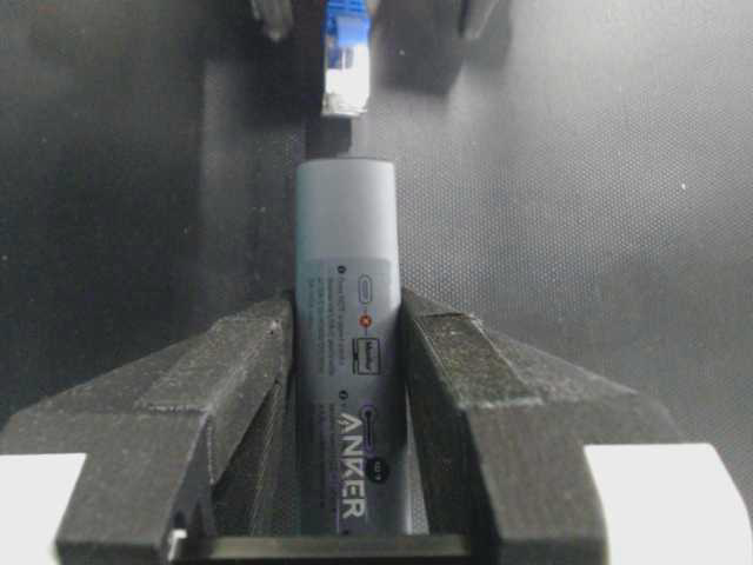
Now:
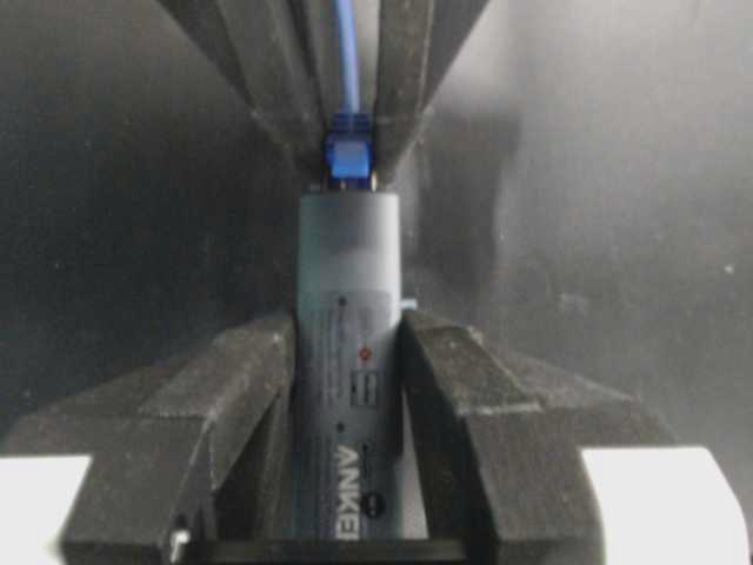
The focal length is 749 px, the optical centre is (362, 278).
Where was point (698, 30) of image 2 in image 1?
out of view
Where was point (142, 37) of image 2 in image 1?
out of view
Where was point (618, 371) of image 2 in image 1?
[640, 280]
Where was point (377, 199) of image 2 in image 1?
moved
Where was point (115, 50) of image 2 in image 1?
out of view
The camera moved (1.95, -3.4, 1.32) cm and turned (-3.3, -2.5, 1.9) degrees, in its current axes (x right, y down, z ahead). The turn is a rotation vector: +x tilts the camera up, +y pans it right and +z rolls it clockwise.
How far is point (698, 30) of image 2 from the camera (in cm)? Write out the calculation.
Same point in image 1: out of view, so can't triangulate
Estimated depth ≈ 17.9 cm
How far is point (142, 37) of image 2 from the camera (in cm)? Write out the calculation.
Same point in image 1: out of view, so can't triangulate
Estimated depth ≈ 17.3 cm
